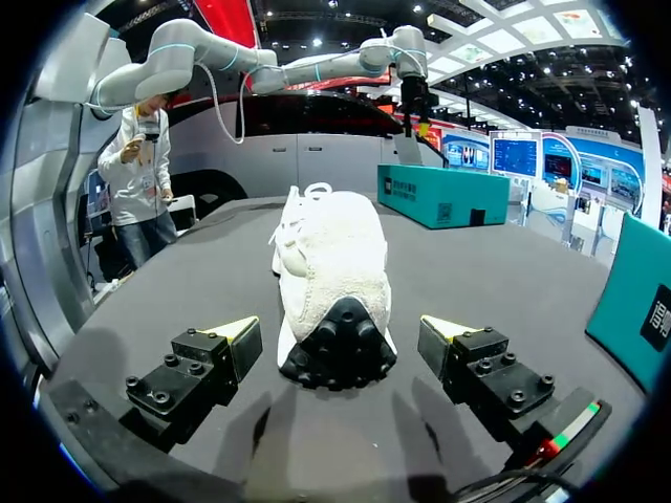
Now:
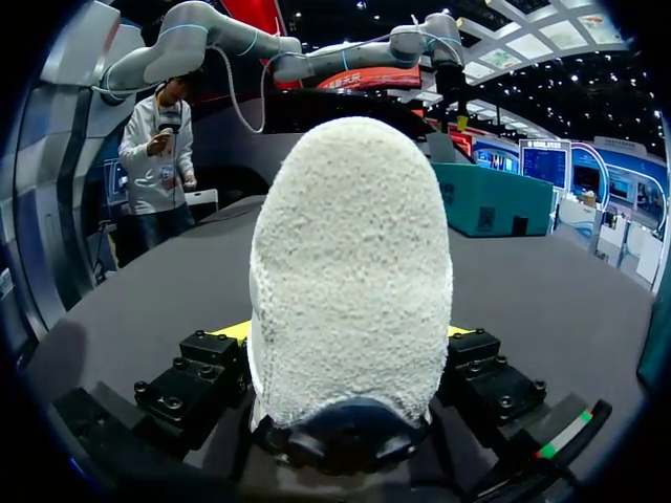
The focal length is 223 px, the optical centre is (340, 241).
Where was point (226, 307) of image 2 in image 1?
[238, 296]
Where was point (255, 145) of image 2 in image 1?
[228, 148]
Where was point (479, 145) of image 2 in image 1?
[449, 137]
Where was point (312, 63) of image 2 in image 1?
[288, 75]
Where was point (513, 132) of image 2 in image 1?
[483, 124]
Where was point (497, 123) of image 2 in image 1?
[467, 115]
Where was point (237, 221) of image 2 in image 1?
[225, 226]
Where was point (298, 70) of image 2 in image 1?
[274, 82]
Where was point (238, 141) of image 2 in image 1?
[211, 146]
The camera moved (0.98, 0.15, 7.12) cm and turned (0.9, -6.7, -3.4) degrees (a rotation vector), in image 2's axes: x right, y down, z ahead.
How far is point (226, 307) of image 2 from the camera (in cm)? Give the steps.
Same point in image 1: (238, 296)
Lens distortion: too large to triangulate
Estimated depth ≈ 18.5 cm
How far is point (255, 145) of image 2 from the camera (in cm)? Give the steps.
Same point in image 1: (228, 148)
Lens distortion: too large to triangulate
Estimated depth ≈ 233.5 cm
